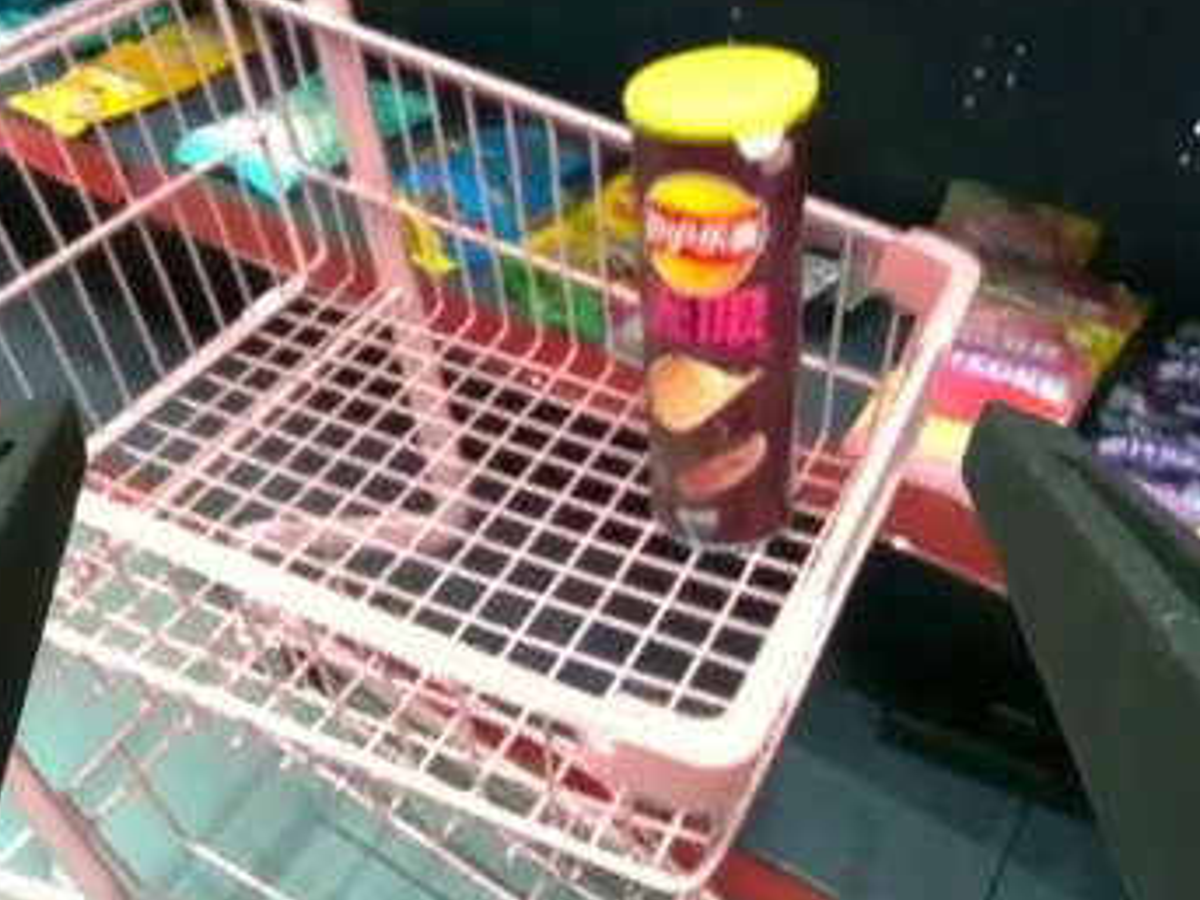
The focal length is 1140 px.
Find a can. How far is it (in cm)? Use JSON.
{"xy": [722, 99], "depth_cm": 41.3}
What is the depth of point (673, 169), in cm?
42.2
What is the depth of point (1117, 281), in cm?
85.0
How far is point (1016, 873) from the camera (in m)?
0.94
